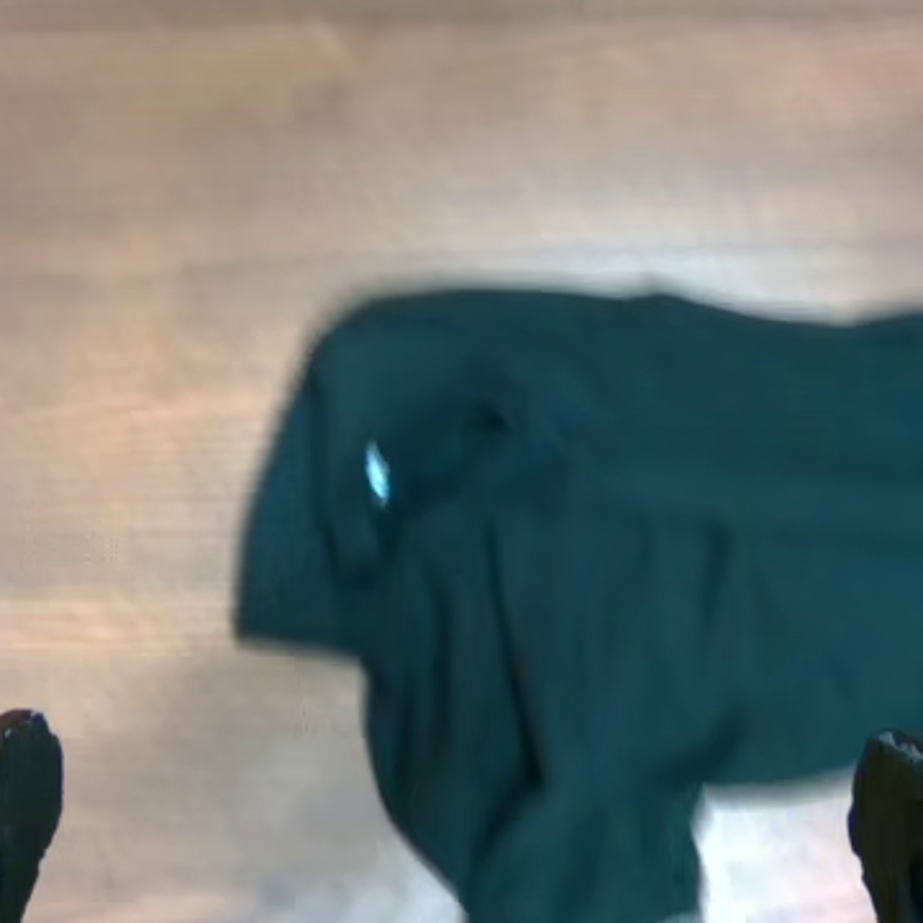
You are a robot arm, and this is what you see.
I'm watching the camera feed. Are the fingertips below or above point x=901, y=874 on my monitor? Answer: above
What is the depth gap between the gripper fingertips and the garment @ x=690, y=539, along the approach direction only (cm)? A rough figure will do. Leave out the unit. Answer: 34
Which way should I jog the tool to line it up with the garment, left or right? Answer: right
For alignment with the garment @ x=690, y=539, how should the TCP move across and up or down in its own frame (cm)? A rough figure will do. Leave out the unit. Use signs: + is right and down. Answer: [13, 18]
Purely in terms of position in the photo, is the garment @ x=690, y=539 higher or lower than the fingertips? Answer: higher
